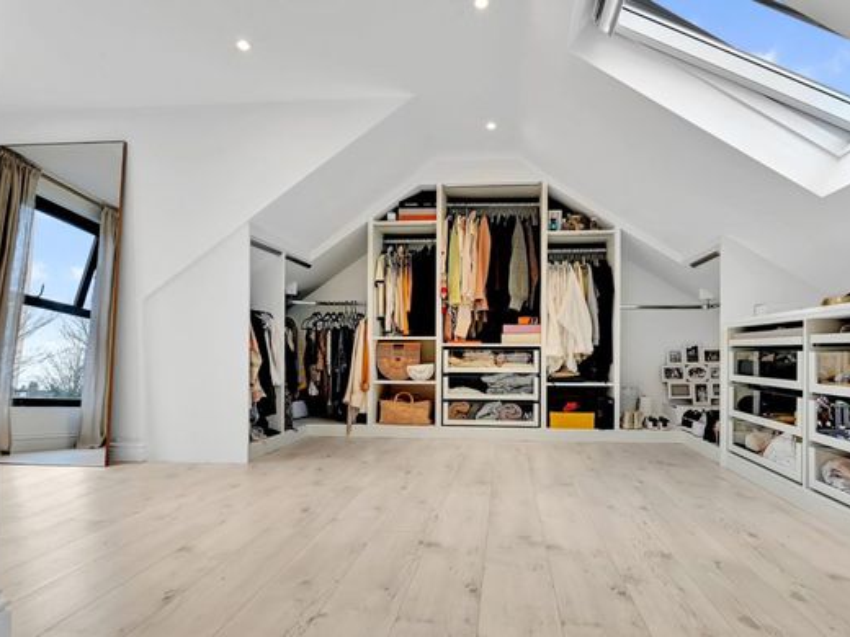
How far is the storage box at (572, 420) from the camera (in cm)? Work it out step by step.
Edges: (548, 420), (595, 420)
Actual size: about 37.6 cm
Apparent size = 595 - 548 = 47 px
Focal length: about 570 px
Depth = focal length * actual size / apparent size = 570 * 37.6 / 47 = 456.0 cm
